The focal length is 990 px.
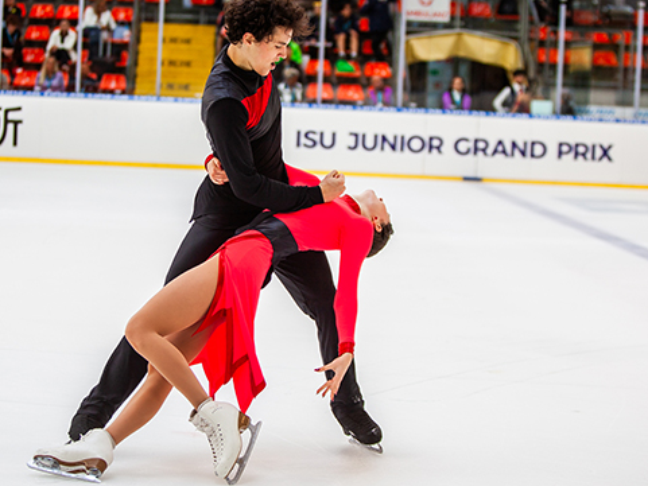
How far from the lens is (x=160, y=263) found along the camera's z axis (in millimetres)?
6135

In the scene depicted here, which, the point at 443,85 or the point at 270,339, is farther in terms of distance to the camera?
the point at 443,85

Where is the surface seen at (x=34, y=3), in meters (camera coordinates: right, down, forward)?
(-3.81, -3.16, 12.85)

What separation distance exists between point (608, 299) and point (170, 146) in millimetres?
7984

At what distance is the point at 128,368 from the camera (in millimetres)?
2717

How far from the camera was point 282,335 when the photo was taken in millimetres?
4554

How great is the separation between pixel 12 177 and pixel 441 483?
344 inches

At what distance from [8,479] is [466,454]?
1.36 meters

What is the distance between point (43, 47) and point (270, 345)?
9016 mm

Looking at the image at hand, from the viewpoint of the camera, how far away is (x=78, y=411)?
8.99ft

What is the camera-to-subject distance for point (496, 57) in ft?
41.3

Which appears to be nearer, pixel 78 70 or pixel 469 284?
pixel 469 284

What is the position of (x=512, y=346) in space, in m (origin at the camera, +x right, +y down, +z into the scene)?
(0.85, 0.47, 4.53)

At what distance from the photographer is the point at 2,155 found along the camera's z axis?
493 inches

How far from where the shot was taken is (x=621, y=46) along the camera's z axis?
12416 mm

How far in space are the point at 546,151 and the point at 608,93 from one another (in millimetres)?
1033

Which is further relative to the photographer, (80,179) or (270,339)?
(80,179)

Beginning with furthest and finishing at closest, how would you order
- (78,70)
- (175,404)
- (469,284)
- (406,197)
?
(78,70), (406,197), (469,284), (175,404)

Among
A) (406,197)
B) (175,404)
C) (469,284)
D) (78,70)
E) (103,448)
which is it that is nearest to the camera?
(103,448)

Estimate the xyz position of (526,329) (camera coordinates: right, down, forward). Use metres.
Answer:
(0.98, 0.42, 4.90)

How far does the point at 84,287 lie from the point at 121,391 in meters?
2.69

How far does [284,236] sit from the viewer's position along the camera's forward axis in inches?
106

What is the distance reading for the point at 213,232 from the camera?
9.13ft
